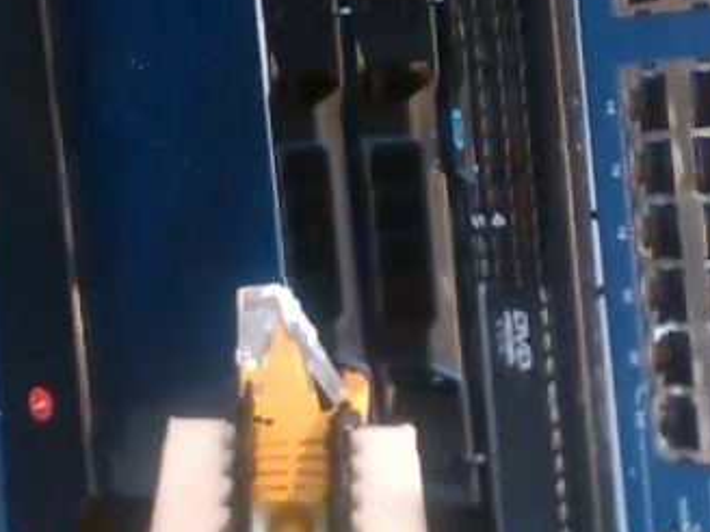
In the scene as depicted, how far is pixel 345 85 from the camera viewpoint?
0.328 metres

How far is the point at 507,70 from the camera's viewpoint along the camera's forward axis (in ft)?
0.990

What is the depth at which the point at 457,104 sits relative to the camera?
30.9 cm

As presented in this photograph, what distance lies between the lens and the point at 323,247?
33.8 centimetres

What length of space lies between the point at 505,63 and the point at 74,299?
21.8cm

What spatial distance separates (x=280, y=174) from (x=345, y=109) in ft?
0.094

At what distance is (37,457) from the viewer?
463 mm

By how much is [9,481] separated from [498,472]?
20.3cm

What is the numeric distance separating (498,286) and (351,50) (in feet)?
0.229

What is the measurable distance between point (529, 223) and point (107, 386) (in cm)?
20.3

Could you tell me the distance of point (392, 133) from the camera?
31.9 cm

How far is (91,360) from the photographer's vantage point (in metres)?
0.460

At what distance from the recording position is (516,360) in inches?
12.28

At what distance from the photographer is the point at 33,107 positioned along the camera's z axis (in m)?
0.451

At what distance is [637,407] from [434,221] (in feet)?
0.206

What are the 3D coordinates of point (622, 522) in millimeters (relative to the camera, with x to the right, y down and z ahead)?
(61, 58, 311)

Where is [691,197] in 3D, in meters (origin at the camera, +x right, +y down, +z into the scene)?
(0.073, -0.015, 0.291)

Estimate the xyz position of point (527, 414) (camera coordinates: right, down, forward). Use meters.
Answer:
(0.040, 0.034, 0.313)
